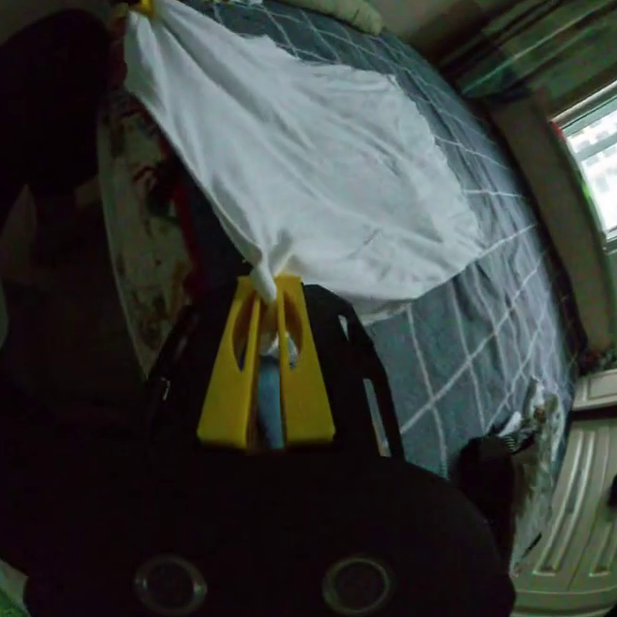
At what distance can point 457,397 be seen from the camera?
54.0 centimetres

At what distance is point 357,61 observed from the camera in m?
0.618

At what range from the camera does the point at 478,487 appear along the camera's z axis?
475 mm

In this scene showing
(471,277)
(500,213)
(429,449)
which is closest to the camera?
(429,449)

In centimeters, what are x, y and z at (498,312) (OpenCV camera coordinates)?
(60.0, 2.5, 73.3)

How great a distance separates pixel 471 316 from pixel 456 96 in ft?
4.830

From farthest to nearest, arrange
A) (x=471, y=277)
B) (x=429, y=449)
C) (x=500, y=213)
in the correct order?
(x=500, y=213), (x=471, y=277), (x=429, y=449)

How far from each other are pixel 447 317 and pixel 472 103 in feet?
6.251

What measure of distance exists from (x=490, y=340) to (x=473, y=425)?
0.246 meters

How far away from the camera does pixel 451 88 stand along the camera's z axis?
1.165m

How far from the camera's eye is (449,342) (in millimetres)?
548

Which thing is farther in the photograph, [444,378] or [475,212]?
[475,212]

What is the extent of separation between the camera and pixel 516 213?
113.2 centimetres

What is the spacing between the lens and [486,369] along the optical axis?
2.069 feet

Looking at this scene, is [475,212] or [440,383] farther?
[475,212]

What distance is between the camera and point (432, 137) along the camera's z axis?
0.704m

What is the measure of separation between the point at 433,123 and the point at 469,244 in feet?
1.619

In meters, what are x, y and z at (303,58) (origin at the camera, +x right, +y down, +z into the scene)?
(0.005, -0.612, 0.478)

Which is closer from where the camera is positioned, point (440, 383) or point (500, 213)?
point (440, 383)

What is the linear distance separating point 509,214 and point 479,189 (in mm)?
365

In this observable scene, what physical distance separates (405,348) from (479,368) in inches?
12.46

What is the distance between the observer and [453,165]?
0.763 meters

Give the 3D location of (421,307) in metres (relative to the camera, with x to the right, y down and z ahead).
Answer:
(0.226, 0.001, 0.510)
